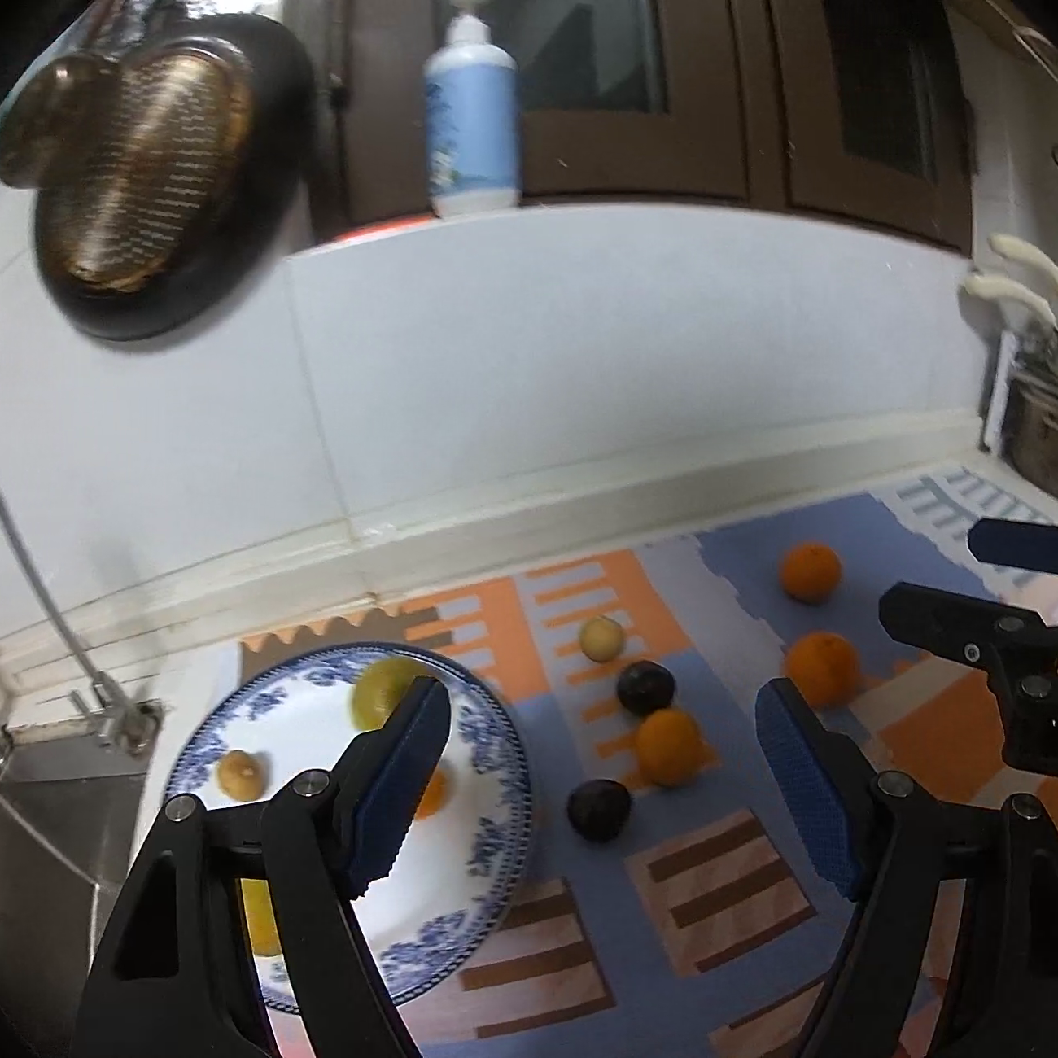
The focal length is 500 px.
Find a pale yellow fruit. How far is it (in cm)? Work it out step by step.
Location: (602, 640)
Opposite edges: (584, 622), (619, 656)
Size in the image = sqrt((619 - 584)^2 + (656 - 622)^2) = 49 px
Actual size: about 2.7 cm
Distance = focal length * actual size / size in the image = 500 * 2.7 / 49 = 27.6 cm
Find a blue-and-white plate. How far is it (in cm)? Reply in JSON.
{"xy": [491, 839], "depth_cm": 18.3}
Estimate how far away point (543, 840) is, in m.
0.191
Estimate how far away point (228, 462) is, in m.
0.268
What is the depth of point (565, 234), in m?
0.274
